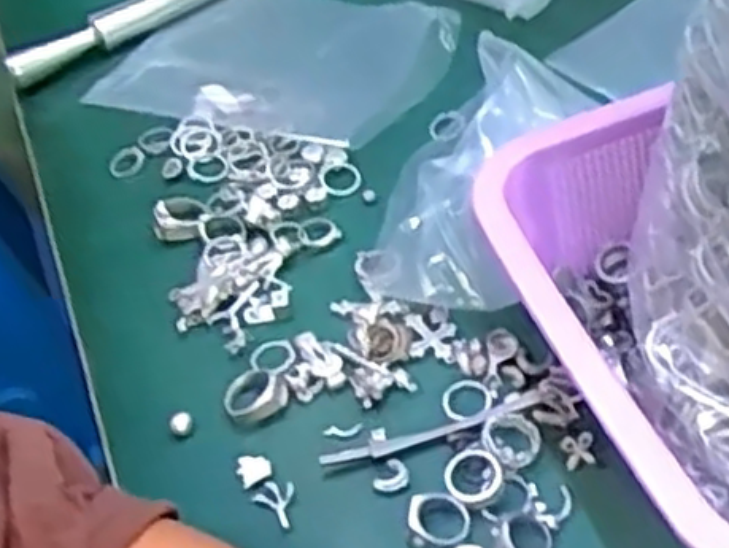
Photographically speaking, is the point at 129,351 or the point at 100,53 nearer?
the point at 129,351

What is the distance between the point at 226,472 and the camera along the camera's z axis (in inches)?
17.40

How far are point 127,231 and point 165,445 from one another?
0.14 metres

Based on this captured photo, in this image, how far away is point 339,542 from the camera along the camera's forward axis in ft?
1.34

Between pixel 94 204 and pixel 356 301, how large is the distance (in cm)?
16.9

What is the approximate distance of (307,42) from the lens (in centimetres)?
64.1

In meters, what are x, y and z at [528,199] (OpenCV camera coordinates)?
(0.069, -0.032, 0.445)

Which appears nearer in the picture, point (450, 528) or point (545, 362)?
point (450, 528)

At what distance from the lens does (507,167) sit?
42.8 cm

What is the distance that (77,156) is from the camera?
592mm

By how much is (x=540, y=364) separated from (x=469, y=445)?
0.05m

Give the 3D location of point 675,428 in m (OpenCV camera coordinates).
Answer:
(0.110, 0.054, 0.366)

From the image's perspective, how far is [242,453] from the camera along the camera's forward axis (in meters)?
0.45

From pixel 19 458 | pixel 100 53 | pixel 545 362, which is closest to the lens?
pixel 19 458

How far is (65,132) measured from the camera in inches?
23.98

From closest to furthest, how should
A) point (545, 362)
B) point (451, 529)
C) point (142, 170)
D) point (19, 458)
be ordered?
point (19, 458) < point (451, 529) < point (545, 362) < point (142, 170)

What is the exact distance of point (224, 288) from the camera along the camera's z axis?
497 mm

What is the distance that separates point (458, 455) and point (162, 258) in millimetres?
193

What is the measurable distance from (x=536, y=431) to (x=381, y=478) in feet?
0.22

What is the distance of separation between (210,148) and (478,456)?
0.807 feet

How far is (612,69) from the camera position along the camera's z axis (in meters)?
0.63

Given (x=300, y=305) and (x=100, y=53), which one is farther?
(x=100, y=53)

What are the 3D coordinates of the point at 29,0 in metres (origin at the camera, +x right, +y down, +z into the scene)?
(-0.251, -0.205, 0.806)
